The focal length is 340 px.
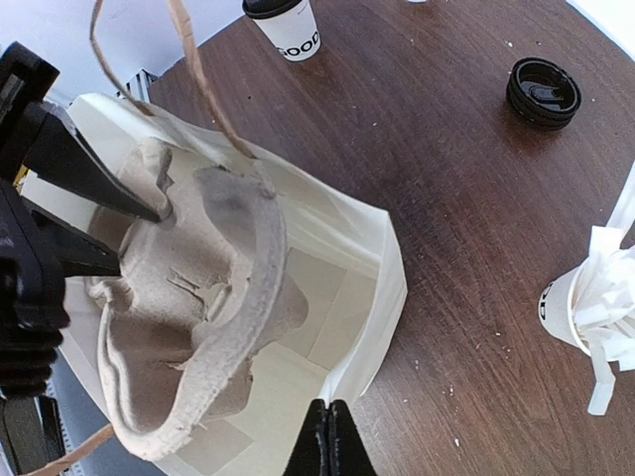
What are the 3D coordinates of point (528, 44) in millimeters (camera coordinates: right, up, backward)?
(290, 270, -360)

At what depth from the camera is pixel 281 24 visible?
37.2 centimetres

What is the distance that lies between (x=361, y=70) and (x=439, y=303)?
1.041 feet

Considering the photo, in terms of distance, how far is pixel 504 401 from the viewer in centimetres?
28.9

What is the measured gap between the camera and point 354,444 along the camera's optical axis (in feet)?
0.220

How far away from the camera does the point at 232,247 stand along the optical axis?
0.495 feet

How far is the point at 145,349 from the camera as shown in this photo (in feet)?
0.441

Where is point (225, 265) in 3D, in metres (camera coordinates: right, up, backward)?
(-0.046, -0.014, -0.155)

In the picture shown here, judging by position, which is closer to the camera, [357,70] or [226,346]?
[226,346]

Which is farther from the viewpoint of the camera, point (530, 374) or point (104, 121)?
point (530, 374)

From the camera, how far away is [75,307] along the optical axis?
16.5cm

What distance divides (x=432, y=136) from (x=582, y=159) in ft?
0.635

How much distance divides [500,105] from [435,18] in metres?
0.179

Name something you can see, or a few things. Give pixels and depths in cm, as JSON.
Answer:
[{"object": "loose black lid", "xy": [543, 91], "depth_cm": 31.4}]

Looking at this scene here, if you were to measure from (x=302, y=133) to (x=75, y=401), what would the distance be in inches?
23.99

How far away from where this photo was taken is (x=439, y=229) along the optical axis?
350 mm

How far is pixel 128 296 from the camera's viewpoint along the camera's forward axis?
0.486ft
